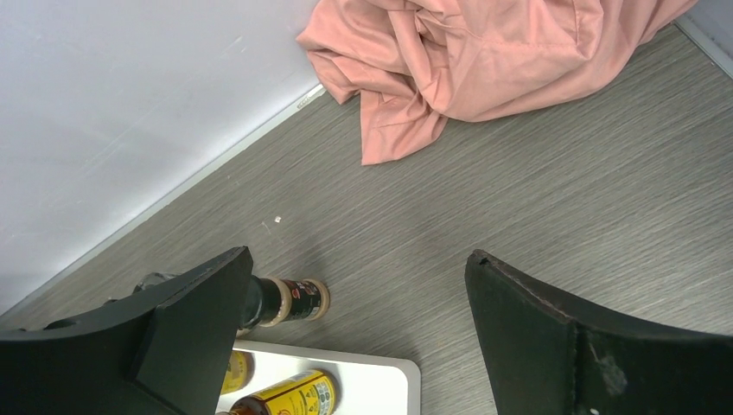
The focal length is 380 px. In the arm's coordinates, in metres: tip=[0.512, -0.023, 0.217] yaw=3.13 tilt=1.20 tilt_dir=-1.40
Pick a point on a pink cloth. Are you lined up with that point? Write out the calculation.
Pink cloth: at (464, 60)
Spot straight below the gripper: (452, 291)
Gap right in the image ≈ 0.036 m
Gap up in the image ≈ 0.166 m
Image right, in the arm's axes = (cos(yaw), sin(yaw)) = (cos(3.13), sin(3.13)) = (-1.000, 0.012)
Image up, in the arm's axes = (-sin(yaw), cos(yaw)) = (-0.012, -1.000)
Move = gap right × image right + gap up × image up = 0.036 × (-1.000, 0.012) + 0.166 × (-0.012, -1.000) = (-0.038, -0.166) m
Goal = tip + move = (0.512, -0.023) + (-0.038, -0.166) = (0.474, -0.189) m
Distance to move = √((-0.038)² + (-0.166)²) = 0.170 m
Lined up (within 0.02 m)? 0.170 ≥ 0.02, so no
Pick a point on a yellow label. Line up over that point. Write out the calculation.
Yellow label: at (303, 395)
Spot straight below the gripper: (452, 291)
Gap right in the image ≈ -0.114 m
Gap up in the image ≈ -0.082 m
Image right, in the arm's axes = (cos(yaw), sin(yaw)) = (cos(3.13), sin(3.13)) = (-1.000, 0.012)
Image up, in the arm's axes = (-sin(yaw), cos(yaw)) = (-0.012, -1.000)
Move = gap right × image right + gap up × image up = -0.114 × (-1.000, 0.012) + (-0.082) × (-0.012, -1.000) = (0.115, 0.081) m
Goal = tip + move = (0.512, -0.023) + (0.115, 0.081) = (0.627, 0.058) m
Distance to move = √(0.115² + 0.081²) = 0.141 m
Lined up already (within 0.02 m)? 0.141 ≥ 0.02, so no
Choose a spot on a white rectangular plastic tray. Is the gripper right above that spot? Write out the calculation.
White rectangular plastic tray: at (380, 397)
Spot straight below the gripper: (452, 291)
Gap right in the image ≈ -0.069 m
Gap up in the image ≈ -0.089 m
Image right, in the arm's axes = (cos(yaw), sin(yaw)) = (cos(3.13), sin(3.13)) = (-1.000, 0.012)
Image up, in the arm's axes = (-sin(yaw), cos(yaw)) = (-0.012, -1.000)
Move = gap right × image right + gap up × image up = -0.069 × (-1.000, 0.012) + (-0.089) × (-0.012, -1.000) = (0.070, 0.088) m
Goal = tip + move = (0.512, -0.023) + (0.070, 0.088) = (0.582, 0.065) m
Distance to move = √(0.070² + 0.088²) = 0.112 m
Lined up (within 0.02 m)? 0.112 ≥ 0.02, so no
